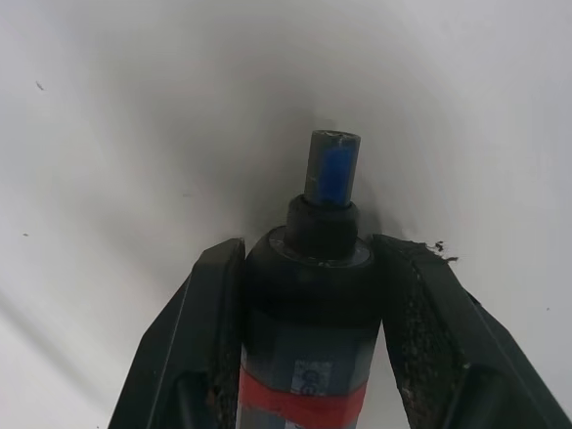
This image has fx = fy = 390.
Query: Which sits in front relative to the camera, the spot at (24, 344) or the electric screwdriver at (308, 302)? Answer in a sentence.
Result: Of the spot at (24, 344) and the electric screwdriver at (308, 302), the one in front from the camera's view is the electric screwdriver at (308, 302).
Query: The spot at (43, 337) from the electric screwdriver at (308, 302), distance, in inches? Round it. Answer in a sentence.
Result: The direct distance between the spot at (43, 337) and the electric screwdriver at (308, 302) works out to 4 in.
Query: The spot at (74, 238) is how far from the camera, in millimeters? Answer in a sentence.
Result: The estimated depth of the spot at (74, 238) from the camera is 107 mm.
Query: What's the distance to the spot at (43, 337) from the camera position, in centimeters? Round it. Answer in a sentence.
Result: The range from the camera to the spot at (43, 337) is 12 cm.
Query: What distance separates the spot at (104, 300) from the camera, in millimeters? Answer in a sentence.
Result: The range from the camera to the spot at (104, 300) is 113 mm.
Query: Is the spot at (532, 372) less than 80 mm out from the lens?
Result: Yes
